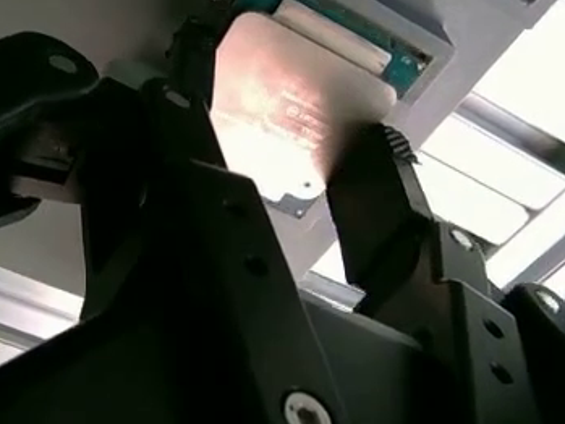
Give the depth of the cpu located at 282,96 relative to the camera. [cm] Approximately 14.4 centimeters
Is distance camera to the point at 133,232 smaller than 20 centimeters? Yes
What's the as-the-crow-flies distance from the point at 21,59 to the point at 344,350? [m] Approximately 0.065 meters
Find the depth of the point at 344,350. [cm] Approximately 8.4 centimeters
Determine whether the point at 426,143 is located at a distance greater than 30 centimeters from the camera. No
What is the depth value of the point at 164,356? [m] Approximately 0.072 meters
